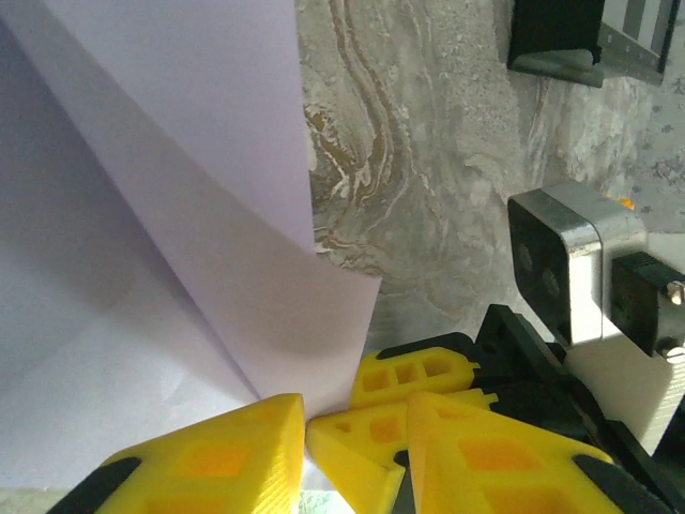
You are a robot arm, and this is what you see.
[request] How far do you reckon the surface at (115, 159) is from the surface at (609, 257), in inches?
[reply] 5.0 inches.
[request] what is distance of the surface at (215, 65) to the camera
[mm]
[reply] 103 millimeters.
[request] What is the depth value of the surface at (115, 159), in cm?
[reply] 9.1 centimeters.
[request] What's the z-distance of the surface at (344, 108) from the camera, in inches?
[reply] 5.4 inches.
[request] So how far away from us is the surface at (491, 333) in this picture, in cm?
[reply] 18.1 centimeters.
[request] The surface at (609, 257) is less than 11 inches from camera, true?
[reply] Yes.
